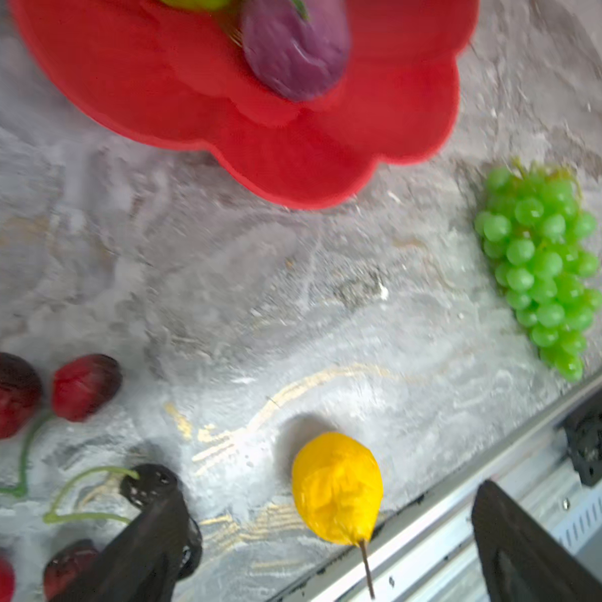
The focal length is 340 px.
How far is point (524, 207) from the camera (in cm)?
24.1
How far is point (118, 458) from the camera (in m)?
0.175
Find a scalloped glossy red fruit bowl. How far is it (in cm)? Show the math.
Location: (146, 63)
Edge pixels: (74, 104), (458, 104)
Apparent size = 458 - 74 = 384 px
Actual size ≈ 19.3 cm
Distance from the camera = focal length * actual size / apparent size = 340 * 19.3 / 384 = 17.1 cm
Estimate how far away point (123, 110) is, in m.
0.141
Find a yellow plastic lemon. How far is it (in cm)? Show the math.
Location: (336, 479)
Edge pixels: (292, 477), (381, 499)
Apparent size = sqrt((381 - 292)^2 + (499 - 477)^2) = 92 px
Actual size ≈ 4.9 cm
Distance from the camera = focal length * actual size / apparent size = 340 * 4.9 / 92 = 18.1 cm
